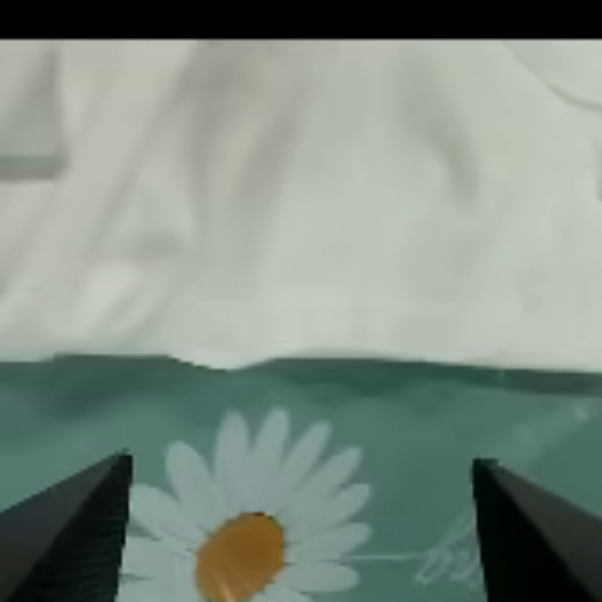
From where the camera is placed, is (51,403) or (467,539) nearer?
(51,403)

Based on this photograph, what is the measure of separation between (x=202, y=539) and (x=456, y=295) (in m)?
0.142

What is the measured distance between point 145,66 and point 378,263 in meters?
0.114

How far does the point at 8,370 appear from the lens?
0.267 m

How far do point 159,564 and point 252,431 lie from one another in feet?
0.191

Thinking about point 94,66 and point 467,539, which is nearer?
point 94,66

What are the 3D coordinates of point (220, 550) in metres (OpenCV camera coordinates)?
(-0.030, 0.094, 0.319)

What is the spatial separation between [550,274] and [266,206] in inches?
5.77

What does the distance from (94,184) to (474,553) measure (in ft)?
0.799

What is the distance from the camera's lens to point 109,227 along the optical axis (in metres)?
0.276

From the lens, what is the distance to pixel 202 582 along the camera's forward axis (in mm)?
317

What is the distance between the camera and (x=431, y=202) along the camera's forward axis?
1.114 feet

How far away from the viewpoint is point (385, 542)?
0.364m

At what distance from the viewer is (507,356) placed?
0.380 meters

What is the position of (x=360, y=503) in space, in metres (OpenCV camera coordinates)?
(0.024, 0.084, 0.352)

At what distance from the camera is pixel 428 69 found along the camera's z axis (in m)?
0.324

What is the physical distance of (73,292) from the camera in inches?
10.71

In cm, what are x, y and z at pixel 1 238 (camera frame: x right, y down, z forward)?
(-8.9, -1.9, 25.8)

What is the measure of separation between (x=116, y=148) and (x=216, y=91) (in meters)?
0.039

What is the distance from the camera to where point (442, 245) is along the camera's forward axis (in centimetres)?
34.7
